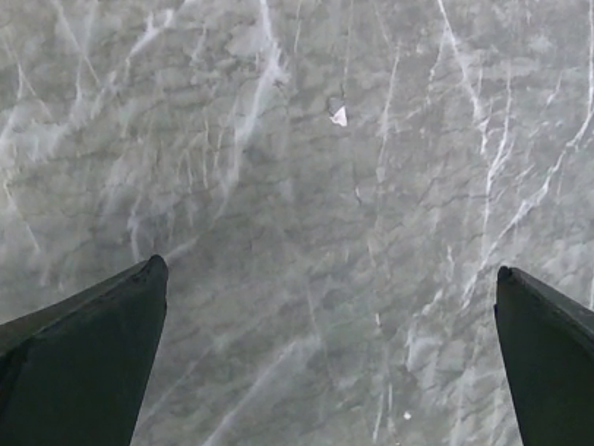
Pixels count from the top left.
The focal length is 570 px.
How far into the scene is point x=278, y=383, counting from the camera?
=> By my estimate, point x=278, y=383 is 10.6 in from the camera.
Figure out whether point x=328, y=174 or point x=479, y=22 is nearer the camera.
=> The nearer to the camera, of point x=479, y=22 and point x=328, y=174, is point x=328, y=174.
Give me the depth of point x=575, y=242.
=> The depth of point x=575, y=242 is 14.2 in.
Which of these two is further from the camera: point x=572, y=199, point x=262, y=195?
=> Of point x=572, y=199 and point x=262, y=195, the one farther from the camera is point x=572, y=199.
